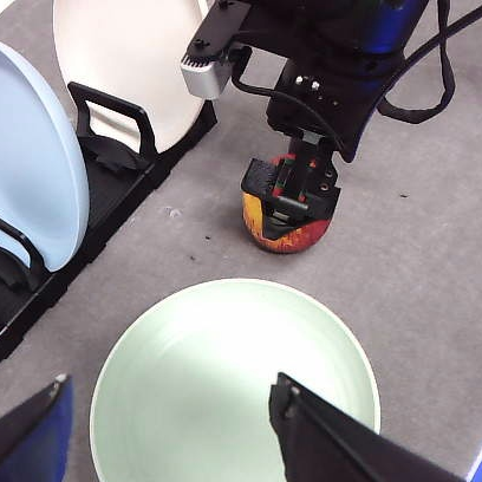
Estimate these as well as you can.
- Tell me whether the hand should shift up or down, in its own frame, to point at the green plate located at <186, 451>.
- down
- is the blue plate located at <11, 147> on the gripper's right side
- no
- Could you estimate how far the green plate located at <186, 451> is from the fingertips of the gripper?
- approx. 271 mm
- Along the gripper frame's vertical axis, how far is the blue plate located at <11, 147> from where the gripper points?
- up: 19 mm
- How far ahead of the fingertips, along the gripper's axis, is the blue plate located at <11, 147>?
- approx. 372 mm
